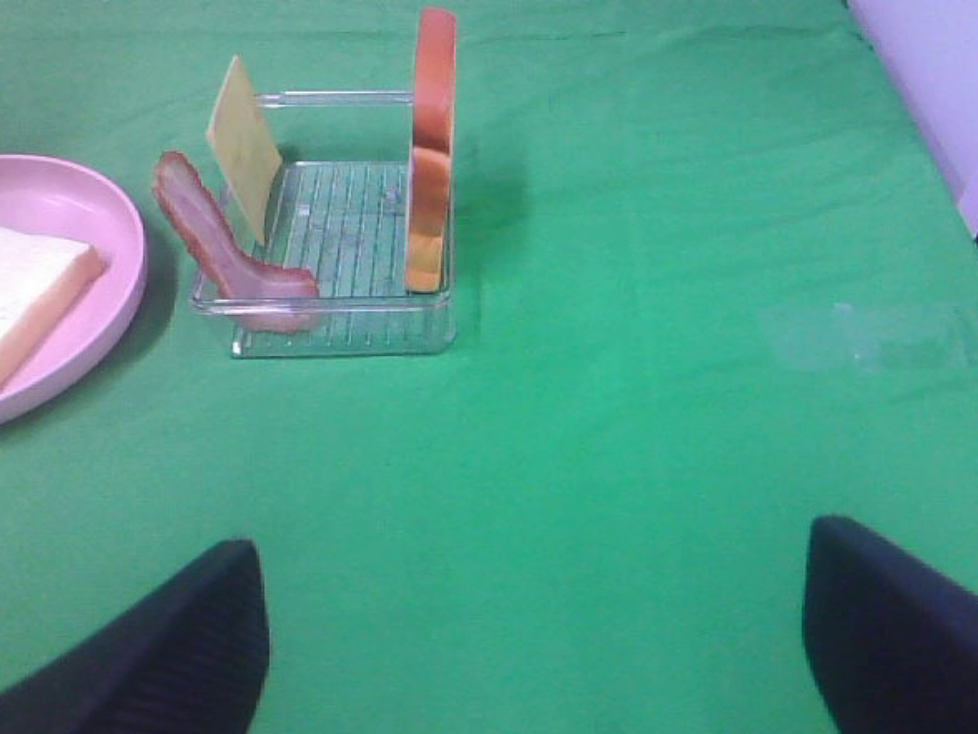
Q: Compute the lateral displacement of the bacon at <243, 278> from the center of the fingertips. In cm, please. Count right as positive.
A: -14.4
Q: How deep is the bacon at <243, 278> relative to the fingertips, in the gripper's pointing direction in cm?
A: 34.1
